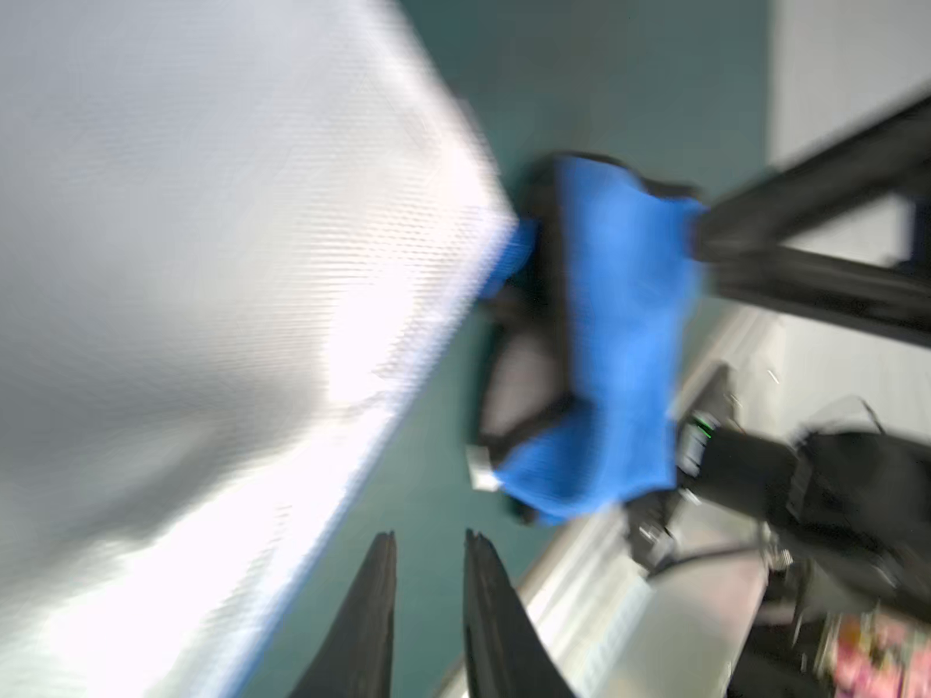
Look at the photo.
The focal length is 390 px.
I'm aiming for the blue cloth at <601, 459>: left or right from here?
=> Right
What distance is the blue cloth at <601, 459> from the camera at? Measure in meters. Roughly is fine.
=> 0.17 meters
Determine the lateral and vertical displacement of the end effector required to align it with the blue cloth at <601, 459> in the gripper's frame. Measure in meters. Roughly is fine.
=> 0.07 meters right and 0.03 meters down
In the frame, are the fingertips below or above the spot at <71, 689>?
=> Above
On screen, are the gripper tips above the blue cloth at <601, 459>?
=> No
